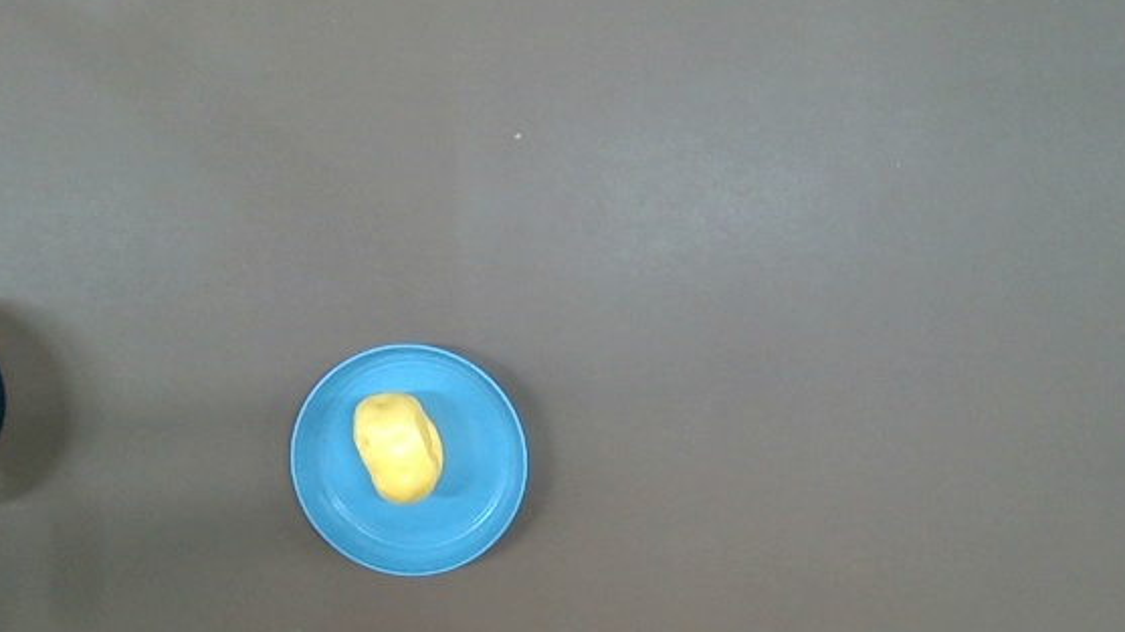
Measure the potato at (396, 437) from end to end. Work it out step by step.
Actual size ≈ 9.0 cm
Edges: (376, 395), (424, 497)
Apparent size = √((424 - 376)² + (497 - 395)²) = 113 px
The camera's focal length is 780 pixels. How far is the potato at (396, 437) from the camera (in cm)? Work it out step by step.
Depth = focal length × actual size / apparent size = 780 × 9.0 / 113 = 62.1 cm
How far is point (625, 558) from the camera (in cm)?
68.3
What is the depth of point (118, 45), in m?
0.629
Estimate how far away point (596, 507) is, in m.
0.678
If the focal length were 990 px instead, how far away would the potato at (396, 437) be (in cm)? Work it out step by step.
Depth = focal length × actual size / apparent size = 990 × 9.0 / 113 = 78.8 cm
